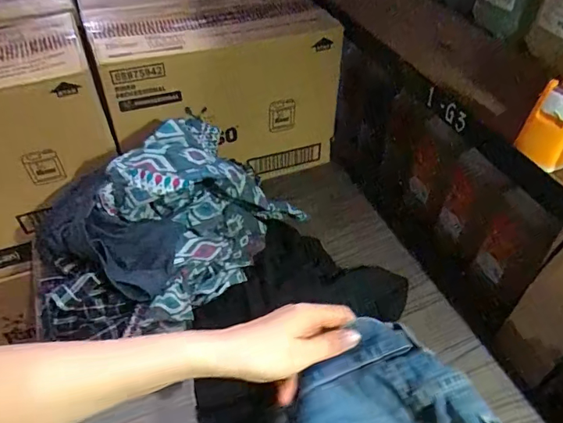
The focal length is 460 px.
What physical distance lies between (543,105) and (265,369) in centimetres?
39.6

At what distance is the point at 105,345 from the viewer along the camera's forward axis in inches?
15.09

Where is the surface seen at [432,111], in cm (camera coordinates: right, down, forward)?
(30.7, -20.3, 92.8)

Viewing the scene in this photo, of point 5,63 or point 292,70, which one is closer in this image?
point 5,63

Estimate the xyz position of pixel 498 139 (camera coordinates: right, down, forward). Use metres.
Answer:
(0.407, -0.135, 0.853)

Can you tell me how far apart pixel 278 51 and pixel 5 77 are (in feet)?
1.28

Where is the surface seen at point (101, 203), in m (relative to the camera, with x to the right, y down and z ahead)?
(-0.254, -0.011, 0.660)

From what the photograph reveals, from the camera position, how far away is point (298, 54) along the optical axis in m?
0.75

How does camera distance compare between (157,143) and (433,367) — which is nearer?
(433,367)

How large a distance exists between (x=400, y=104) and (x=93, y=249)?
0.64 metres

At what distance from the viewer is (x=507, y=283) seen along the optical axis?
0.91 metres

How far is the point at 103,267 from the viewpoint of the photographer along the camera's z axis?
65.9 cm

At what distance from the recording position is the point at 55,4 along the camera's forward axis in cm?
79.3

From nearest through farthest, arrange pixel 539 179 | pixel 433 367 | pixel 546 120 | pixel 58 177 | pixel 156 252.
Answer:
pixel 433 367
pixel 546 120
pixel 156 252
pixel 58 177
pixel 539 179

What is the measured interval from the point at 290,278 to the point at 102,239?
0.27 m

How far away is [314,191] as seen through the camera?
896mm

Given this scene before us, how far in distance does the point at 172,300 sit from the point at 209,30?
423 millimetres

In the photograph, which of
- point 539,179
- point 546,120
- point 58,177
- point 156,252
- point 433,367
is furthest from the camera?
point 539,179

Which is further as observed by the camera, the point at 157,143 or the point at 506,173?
the point at 506,173

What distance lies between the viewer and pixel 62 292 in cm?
61.8

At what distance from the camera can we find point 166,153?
25.39 inches

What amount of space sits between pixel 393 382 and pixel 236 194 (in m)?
0.36

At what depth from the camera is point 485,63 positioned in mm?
831
